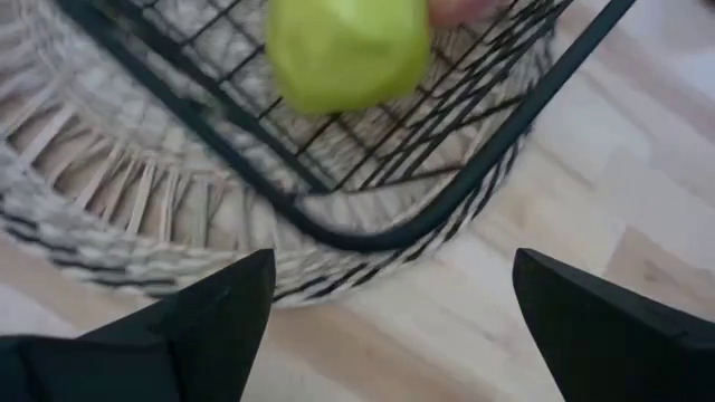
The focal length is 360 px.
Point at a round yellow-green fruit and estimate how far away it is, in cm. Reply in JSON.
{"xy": [346, 45], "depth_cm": 15.4}
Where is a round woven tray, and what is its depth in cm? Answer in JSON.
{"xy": [123, 200], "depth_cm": 18.6}
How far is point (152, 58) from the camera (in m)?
0.20
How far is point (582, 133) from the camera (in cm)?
22.7
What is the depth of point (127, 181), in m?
0.19
